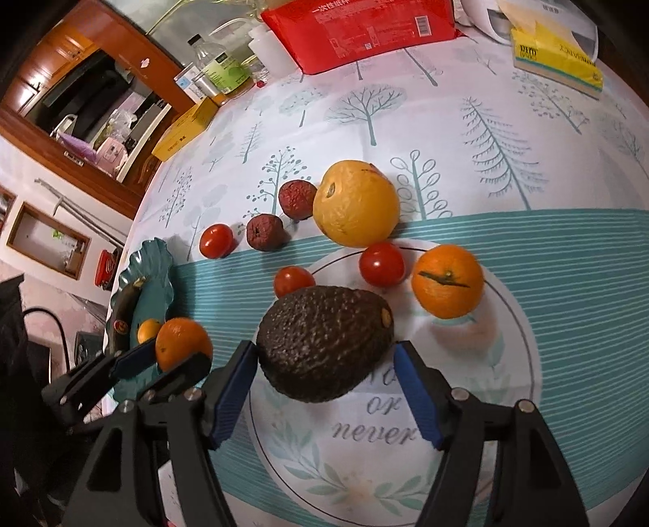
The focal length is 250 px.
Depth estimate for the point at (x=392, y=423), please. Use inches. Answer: 4.9 in
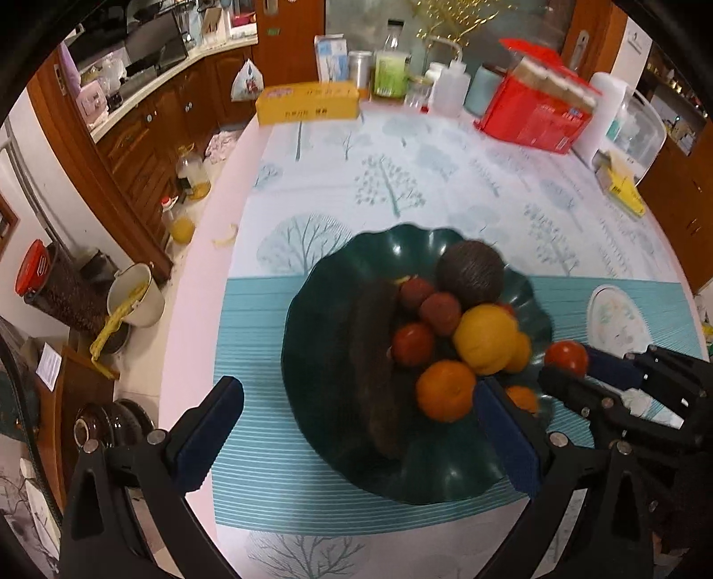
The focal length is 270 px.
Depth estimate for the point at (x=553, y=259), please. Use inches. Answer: 11.2 in
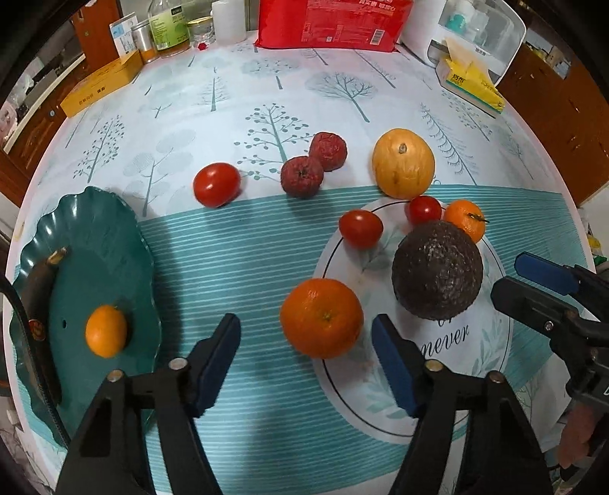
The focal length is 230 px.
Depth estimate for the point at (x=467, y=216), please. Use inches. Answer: 5.8 in
